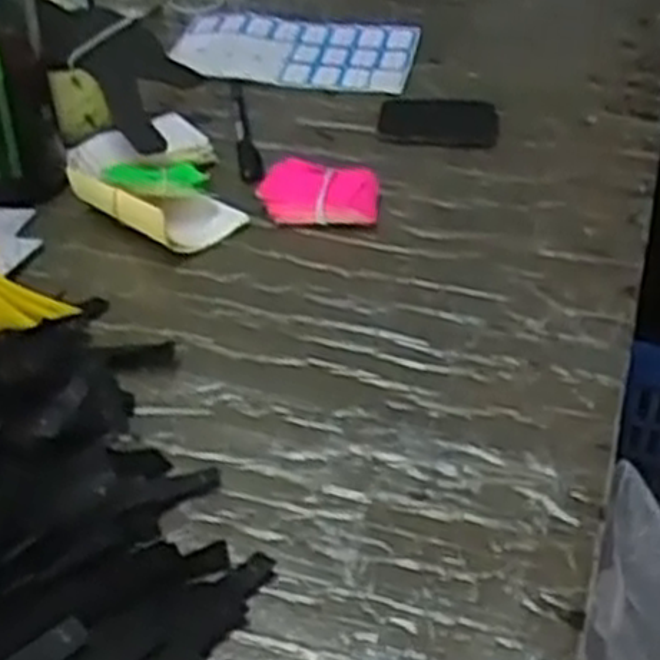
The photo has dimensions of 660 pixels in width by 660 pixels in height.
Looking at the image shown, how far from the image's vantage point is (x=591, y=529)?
1.688 ft

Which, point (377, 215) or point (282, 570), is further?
point (377, 215)

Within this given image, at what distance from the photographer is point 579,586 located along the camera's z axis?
0.488 metres

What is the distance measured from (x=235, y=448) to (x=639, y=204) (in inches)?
13.36

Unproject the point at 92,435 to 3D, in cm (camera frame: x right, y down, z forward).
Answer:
(-11.8, 5.3, 54.9)

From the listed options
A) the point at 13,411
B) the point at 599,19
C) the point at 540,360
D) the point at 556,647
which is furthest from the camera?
the point at 599,19

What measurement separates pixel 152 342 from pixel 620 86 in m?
0.454

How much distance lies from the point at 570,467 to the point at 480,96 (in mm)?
392

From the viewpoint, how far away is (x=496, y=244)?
0.699 meters

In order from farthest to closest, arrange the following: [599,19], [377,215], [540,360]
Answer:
1. [599,19]
2. [377,215]
3. [540,360]

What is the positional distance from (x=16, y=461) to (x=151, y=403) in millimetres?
93

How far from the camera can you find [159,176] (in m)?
0.719

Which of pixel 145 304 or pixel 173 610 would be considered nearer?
pixel 173 610

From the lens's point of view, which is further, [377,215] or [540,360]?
[377,215]

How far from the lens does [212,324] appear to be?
0.640 metres

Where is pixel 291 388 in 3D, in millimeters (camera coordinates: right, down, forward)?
(-21, 32, 595)

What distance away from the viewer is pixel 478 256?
68.7cm

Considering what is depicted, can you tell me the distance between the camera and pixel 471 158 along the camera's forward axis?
780mm

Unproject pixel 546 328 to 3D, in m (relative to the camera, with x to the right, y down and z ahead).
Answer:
(0.123, -0.001, 0.630)

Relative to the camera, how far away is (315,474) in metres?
0.546

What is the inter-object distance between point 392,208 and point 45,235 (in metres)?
0.226

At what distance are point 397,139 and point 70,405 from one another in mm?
364

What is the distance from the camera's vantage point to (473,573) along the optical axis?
1.623ft
